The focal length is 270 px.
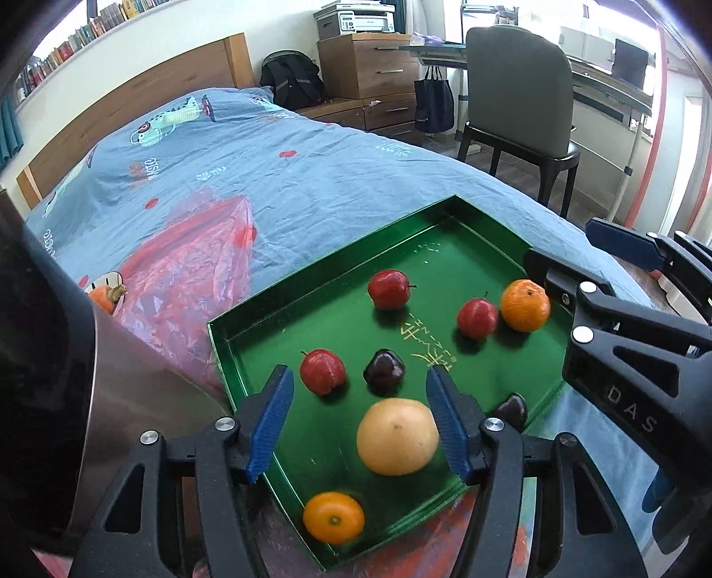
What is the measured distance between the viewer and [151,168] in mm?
663

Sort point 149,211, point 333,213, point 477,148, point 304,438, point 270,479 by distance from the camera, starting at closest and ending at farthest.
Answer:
point 270,479
point 304,438
point 333,213
point 149,211
point 477,148

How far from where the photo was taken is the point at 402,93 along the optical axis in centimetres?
128.8

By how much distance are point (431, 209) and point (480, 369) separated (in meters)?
0.179

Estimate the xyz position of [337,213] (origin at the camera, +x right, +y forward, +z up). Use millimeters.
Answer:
(-25, 336, 111)

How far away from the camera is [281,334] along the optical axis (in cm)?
23.7

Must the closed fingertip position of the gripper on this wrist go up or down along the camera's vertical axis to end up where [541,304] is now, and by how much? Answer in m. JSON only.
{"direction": "up", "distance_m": 0.032}

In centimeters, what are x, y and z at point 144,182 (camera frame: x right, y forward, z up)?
(-68.8, 62.6, 38.3)

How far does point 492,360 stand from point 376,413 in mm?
109

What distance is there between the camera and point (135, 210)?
49.3 cm

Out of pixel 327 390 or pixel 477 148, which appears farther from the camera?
pixel 477 148

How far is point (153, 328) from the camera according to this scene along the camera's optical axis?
236 mm

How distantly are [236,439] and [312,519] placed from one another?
3.79 inches

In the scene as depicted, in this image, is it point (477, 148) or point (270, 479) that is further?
point (477, 148)

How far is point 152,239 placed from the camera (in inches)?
13.80

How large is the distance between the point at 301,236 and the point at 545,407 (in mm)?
298

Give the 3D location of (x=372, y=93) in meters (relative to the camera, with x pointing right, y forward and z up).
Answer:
(0.086, 1.207, 1.157)

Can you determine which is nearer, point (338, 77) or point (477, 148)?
point (338, 77)

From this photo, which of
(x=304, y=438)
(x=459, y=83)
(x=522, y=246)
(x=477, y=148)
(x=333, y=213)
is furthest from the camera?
(x=477, y=148)

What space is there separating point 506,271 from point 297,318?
0.211 meters

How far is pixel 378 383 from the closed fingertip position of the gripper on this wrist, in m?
0.060

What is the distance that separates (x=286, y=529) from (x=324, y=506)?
0.052 meters

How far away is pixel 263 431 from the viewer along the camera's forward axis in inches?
3.06

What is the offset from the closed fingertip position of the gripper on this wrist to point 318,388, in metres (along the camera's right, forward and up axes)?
(-0.027, 0.055, -0.027)

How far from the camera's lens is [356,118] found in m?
1.273

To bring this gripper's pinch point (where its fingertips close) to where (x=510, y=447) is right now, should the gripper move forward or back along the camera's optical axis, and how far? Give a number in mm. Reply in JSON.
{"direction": "back", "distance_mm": 73}

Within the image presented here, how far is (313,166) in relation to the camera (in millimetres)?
455
